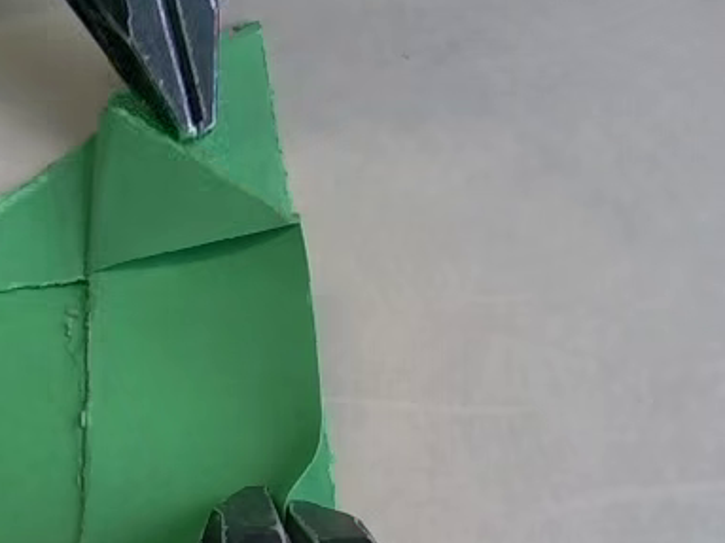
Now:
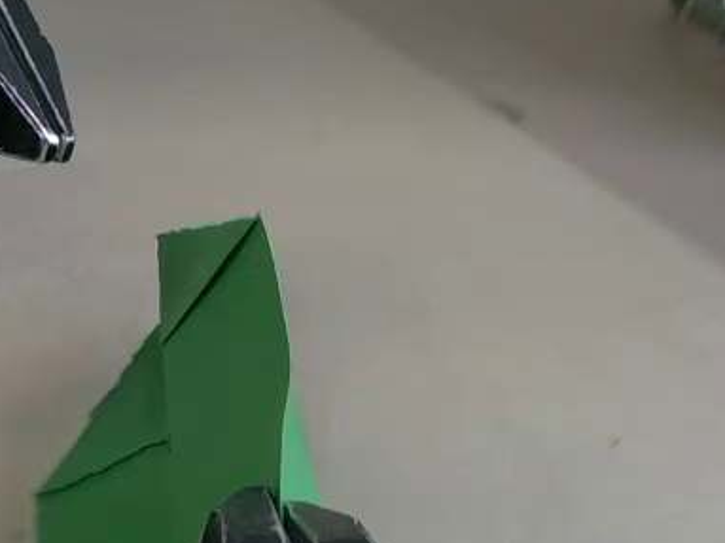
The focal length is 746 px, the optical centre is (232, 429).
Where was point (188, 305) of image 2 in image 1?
moved
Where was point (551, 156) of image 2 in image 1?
out of view
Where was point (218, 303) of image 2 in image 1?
moved
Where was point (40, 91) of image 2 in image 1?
moved
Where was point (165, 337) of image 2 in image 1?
moved
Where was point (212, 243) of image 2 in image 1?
moved
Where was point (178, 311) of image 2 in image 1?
moved
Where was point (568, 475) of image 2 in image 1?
out of view
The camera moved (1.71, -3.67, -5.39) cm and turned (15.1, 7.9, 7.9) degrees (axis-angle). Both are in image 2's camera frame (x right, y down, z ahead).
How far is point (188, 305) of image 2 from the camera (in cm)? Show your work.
Same point in image 1: it moved, so can't triangulate
Depth by eye ≈ 14.3 cm
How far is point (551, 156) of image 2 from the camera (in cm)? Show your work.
Same point in image 1: out of view, so can't triangulate
Depth by eye ≈ 33.0 cm
